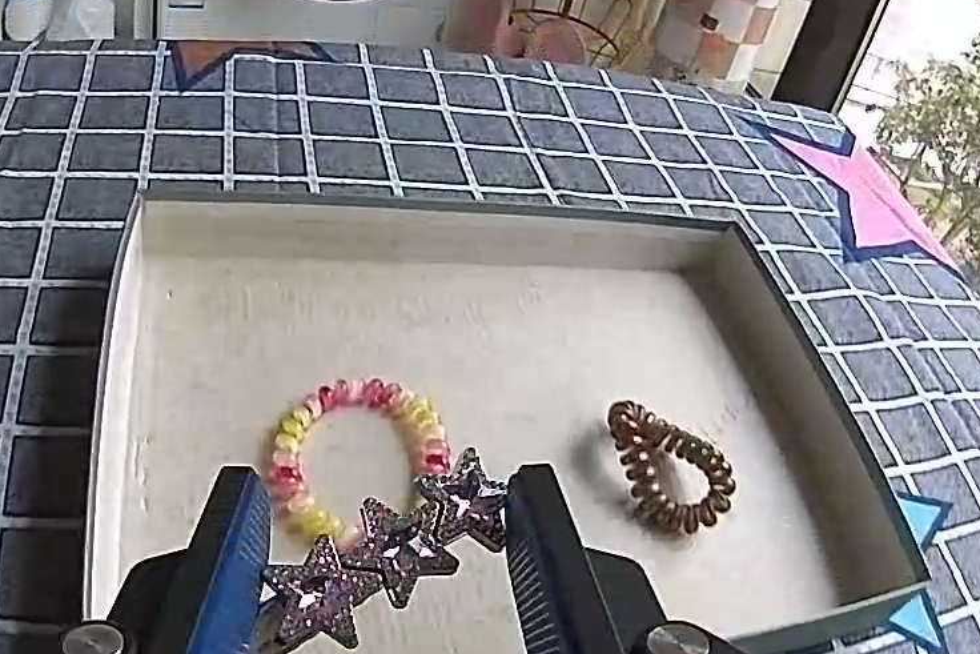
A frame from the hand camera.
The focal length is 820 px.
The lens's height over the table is 246 millimetres.
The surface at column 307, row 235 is 15 millimetres above the table.
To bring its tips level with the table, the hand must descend 133 millimetres.
